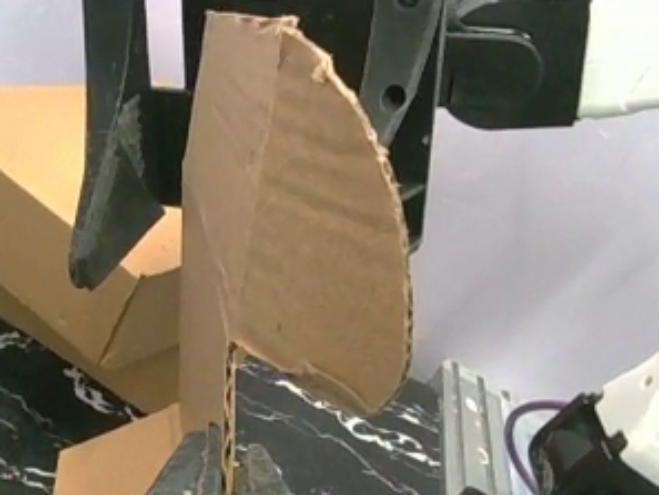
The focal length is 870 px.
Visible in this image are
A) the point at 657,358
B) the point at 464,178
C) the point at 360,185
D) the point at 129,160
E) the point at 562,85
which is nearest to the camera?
the point at 360,185

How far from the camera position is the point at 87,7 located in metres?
0.320

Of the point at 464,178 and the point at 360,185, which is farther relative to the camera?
the point at 464,178

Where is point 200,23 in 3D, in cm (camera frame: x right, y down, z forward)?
(-4.8, -8.2, 33.0)

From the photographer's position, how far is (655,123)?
75.0 centimetres

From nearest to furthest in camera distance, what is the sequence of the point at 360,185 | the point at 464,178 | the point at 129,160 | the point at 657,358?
the point at 360,185, the point at 129,160, the point at 657,358, the point at 464,178

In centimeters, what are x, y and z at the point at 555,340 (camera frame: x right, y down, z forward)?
(20.9, 8.9, 83.2)

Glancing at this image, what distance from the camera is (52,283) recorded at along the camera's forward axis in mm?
461

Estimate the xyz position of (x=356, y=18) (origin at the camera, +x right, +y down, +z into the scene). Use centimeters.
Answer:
(0.9, -8.0, 32.2)

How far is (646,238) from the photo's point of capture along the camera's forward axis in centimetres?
78.6

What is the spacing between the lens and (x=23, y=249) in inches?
18.32

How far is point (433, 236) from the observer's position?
80.4cm

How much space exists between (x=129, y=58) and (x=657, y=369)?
36.0 cm

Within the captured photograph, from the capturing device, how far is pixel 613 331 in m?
0.823

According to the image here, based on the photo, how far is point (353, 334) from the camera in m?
0.116

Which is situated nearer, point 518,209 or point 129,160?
point 129,160

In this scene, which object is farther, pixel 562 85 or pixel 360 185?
pixel 562 85

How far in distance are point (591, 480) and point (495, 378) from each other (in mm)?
343

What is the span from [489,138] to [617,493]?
0.349 metres

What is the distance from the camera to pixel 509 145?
770 millimetres

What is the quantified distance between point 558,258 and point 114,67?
0.563m

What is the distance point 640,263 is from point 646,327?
0.213 feet

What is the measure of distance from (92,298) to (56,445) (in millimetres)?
100
